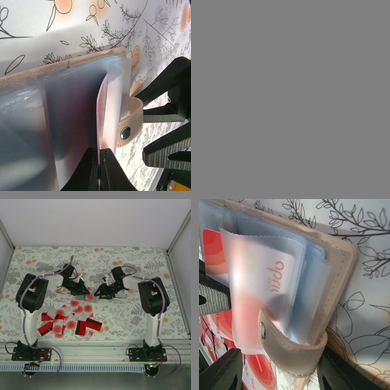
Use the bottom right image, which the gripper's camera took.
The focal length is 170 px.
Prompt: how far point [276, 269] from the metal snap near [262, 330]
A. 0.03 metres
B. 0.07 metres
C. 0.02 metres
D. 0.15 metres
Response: A.

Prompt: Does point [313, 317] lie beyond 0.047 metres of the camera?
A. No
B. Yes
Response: B.

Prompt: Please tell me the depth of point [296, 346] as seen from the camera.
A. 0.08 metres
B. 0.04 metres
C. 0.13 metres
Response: A.

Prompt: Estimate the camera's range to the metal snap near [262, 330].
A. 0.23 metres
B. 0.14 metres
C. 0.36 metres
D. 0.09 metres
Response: D.

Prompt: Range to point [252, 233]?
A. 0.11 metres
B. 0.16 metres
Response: A.

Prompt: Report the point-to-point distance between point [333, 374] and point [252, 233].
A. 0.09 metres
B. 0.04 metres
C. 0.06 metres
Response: A.

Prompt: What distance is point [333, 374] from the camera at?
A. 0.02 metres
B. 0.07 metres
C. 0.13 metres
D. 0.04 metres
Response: B.

